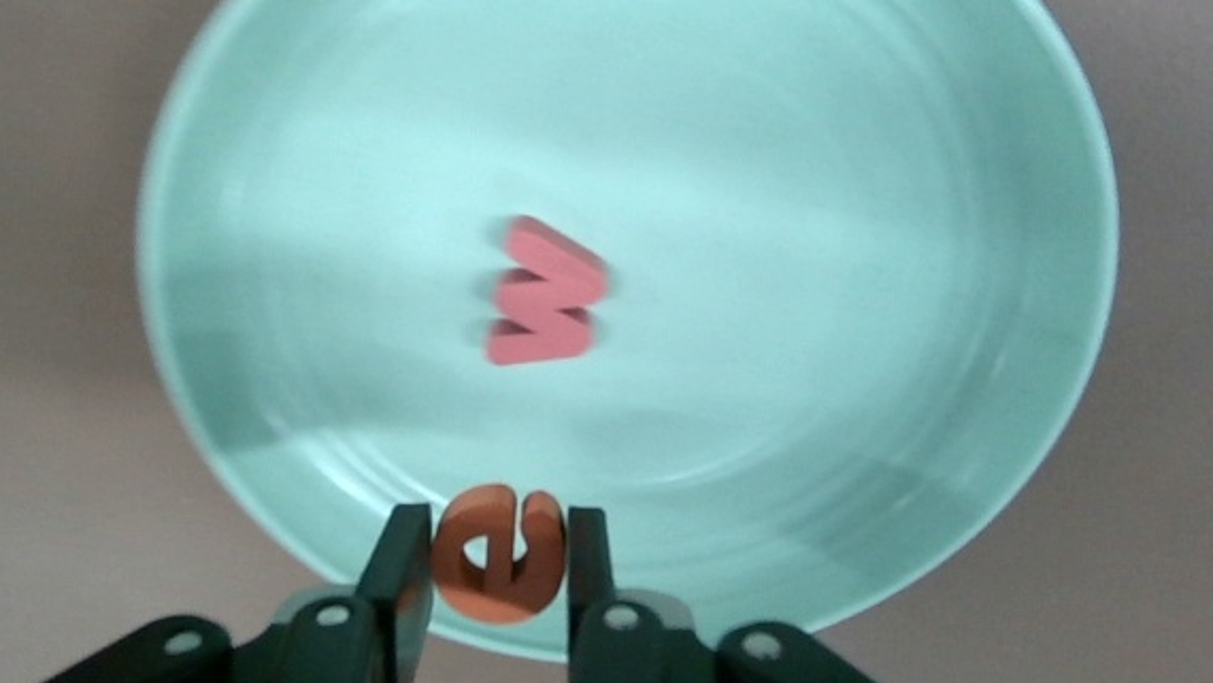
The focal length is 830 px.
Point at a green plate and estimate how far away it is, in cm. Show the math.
Position in the image: (892, 107)
Edges: (151, 141), (1114, 292)
Size in the image = sqrt((1114 - 151)^2 + (292 - 141)^2) = 975 px
True size: about 19.0 cm
Distance = focal length * true size / size in the image = 830 * 19.0 / 975 = 16.2 cm
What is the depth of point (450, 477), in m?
0.215
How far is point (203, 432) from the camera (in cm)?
18.6
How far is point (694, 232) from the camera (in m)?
0.185
